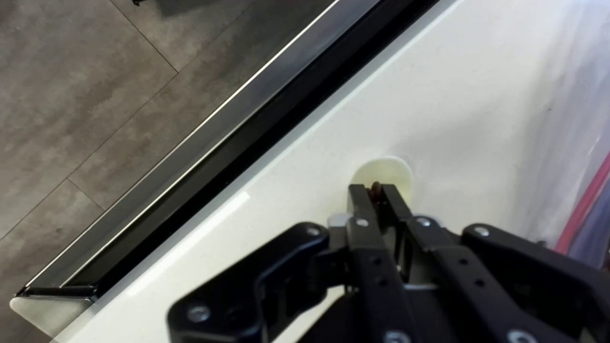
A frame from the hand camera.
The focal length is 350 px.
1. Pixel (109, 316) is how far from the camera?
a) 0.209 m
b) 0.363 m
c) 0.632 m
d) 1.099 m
a) 0.209 m
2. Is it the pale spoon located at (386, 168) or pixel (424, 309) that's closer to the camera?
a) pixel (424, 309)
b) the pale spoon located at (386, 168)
a) pixel (424, 309)
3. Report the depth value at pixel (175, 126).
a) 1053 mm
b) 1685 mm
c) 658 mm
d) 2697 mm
a) 1053 mm
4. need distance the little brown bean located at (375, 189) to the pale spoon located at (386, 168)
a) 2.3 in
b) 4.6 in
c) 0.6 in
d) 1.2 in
c) 0.6 in
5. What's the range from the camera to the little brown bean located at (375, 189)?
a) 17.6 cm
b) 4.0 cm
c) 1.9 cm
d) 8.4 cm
a) 17.6 cm
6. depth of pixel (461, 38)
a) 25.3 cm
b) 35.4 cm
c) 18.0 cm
c) 18.0 cm
